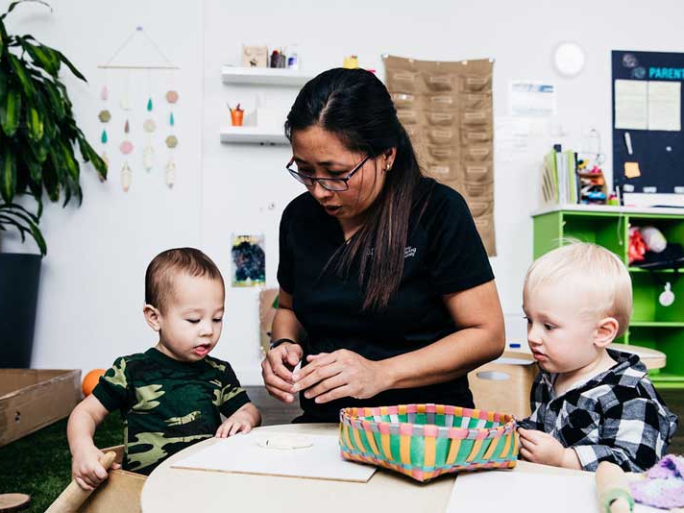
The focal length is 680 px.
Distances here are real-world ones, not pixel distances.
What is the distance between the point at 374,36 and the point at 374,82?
309cm

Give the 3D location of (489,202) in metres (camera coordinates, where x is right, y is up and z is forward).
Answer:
(0.90, 0.33, 4.19)

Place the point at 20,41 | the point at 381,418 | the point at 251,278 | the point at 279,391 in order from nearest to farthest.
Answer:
1. the point at 381,418
2. the point at 279,391
3. the point at 20,41
4. the point at 251,278

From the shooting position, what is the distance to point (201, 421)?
1.21 metres

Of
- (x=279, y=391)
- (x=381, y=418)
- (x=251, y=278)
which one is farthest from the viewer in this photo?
(x=251, y=278)

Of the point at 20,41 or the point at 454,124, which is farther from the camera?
the point at 454,124

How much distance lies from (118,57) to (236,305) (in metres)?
1.58

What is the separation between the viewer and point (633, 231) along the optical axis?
4.11m

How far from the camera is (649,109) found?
4370mm

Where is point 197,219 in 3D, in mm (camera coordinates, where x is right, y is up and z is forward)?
(-845, 216, 3973)

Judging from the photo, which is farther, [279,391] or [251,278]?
[251,278]

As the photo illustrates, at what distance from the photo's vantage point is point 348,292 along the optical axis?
1.21 meters

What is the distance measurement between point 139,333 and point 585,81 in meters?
3.13

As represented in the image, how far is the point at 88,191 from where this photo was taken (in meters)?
3.87

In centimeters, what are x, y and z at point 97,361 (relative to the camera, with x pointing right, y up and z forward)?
(-139, -60, 384)

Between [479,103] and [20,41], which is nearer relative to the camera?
[20,41]

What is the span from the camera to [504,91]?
167 inches

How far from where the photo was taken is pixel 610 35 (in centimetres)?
435

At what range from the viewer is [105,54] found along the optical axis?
3.89 metres

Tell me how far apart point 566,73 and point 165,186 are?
256 centimetres

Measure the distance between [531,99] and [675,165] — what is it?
1.03 m

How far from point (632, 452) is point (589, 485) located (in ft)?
0.93

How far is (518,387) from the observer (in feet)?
5.95
